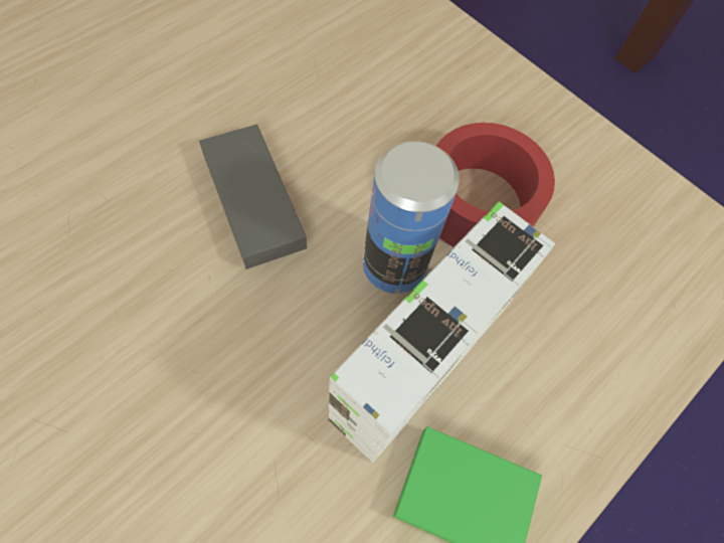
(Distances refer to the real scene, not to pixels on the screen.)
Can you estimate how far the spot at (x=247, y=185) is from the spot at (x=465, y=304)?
230 millimeters

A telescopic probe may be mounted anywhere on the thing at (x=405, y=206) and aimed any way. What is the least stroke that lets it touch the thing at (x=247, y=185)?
47 millimeters

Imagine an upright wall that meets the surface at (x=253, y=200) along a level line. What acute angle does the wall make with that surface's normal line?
0°

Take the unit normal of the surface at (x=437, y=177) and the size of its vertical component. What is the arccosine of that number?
0°

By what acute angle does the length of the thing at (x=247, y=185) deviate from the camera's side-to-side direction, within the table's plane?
67°

